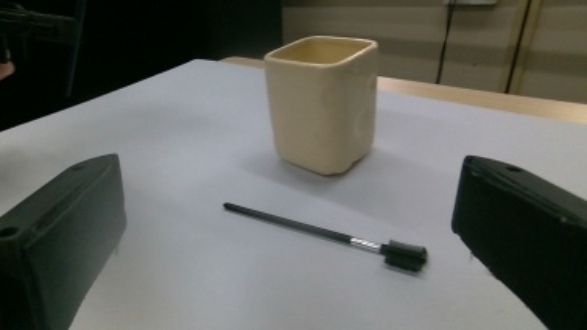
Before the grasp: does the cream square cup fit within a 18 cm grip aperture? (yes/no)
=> Yes
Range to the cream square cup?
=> Approximately 26.2 cm
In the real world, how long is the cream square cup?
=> Approximately 13.7 cm
